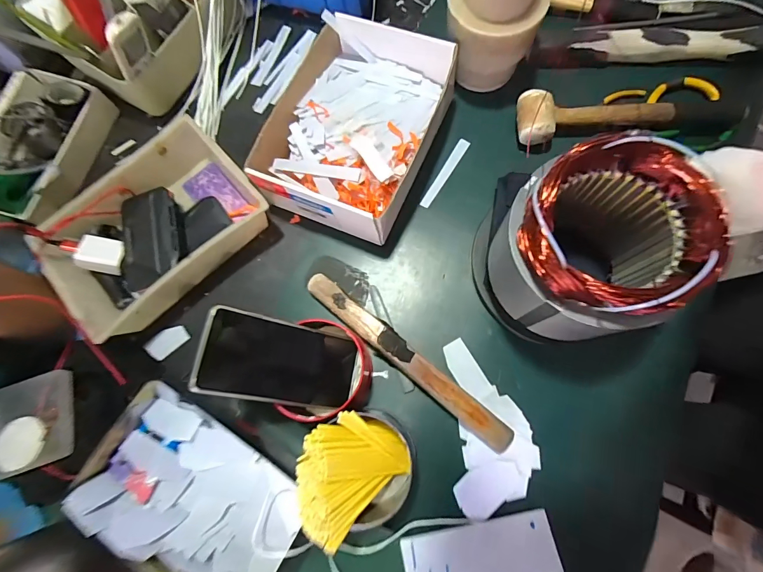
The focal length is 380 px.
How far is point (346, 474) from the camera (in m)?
0.322
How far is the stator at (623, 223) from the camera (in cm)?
35.4
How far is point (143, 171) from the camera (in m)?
0.441
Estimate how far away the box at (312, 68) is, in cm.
47.4
